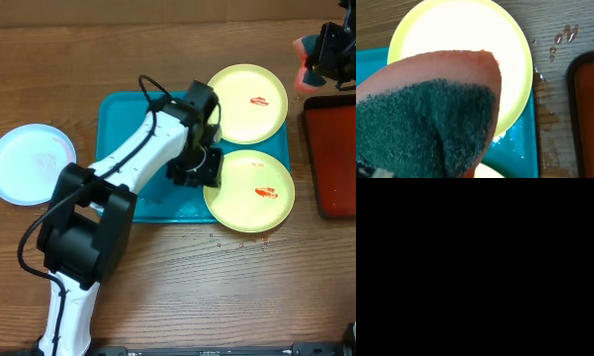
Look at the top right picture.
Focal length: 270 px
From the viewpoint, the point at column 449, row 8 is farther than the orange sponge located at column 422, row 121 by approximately 254 millimetres.
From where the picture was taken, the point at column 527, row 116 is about 327 millimetres away.
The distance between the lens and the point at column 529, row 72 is 304 millimetres.
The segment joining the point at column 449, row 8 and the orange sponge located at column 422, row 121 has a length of 276 millimetres.
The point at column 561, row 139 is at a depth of 322 millimetres.
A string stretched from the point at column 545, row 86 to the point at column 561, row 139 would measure 61 millimetres.
